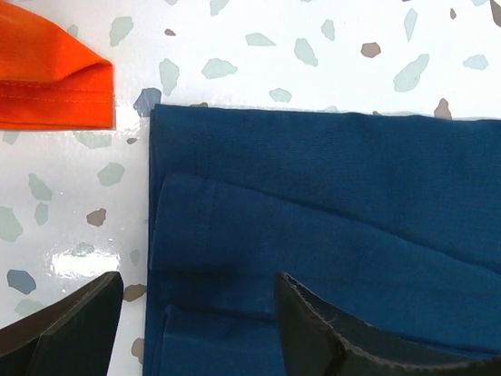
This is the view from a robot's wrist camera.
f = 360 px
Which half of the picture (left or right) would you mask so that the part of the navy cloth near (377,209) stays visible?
Left
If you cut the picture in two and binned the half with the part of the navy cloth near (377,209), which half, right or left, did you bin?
Right
